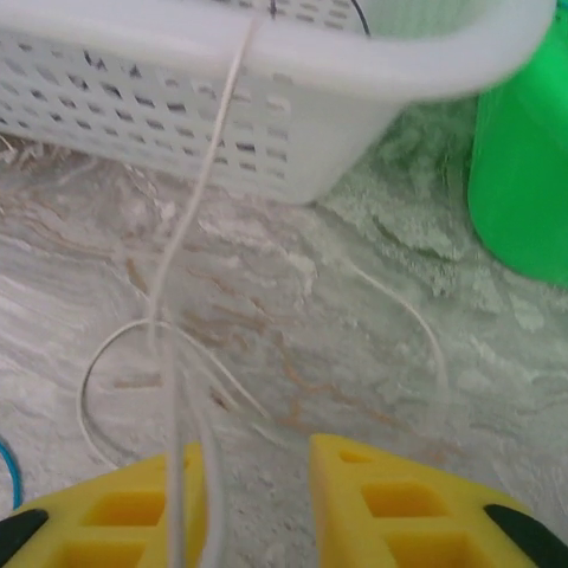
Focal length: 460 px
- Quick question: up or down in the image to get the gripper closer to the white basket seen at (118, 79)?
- up
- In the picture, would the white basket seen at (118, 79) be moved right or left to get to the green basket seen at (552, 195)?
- right
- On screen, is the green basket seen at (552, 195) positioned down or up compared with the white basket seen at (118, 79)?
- down
